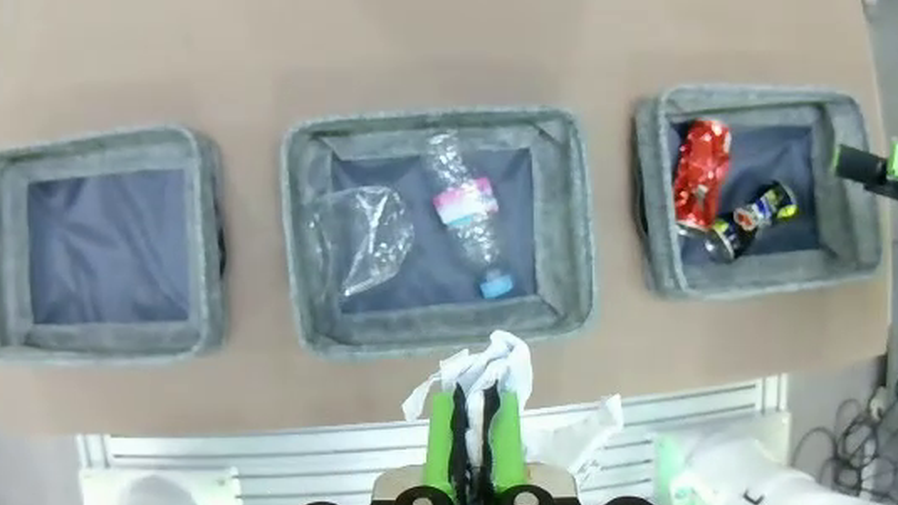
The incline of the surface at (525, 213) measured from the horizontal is 4 deg.
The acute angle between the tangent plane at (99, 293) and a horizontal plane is 0 deg.
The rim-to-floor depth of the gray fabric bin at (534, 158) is 75 mm.
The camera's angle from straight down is 6 deg.
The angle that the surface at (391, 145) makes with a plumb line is 64 deg.
